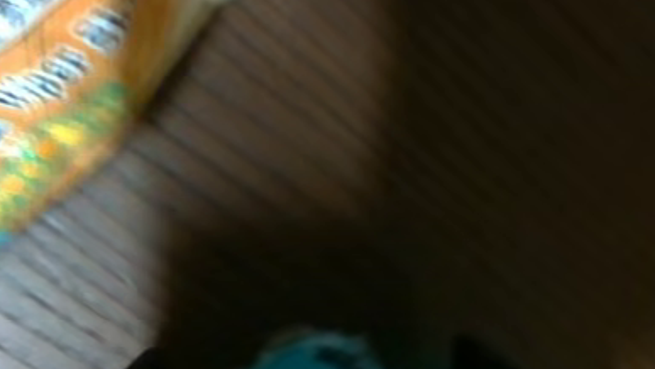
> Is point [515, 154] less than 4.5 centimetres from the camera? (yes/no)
No.
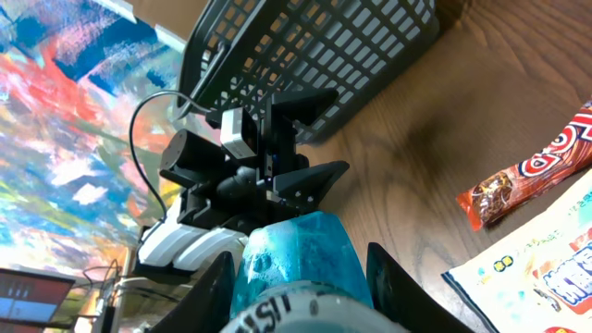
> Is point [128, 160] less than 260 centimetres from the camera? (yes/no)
Yes.
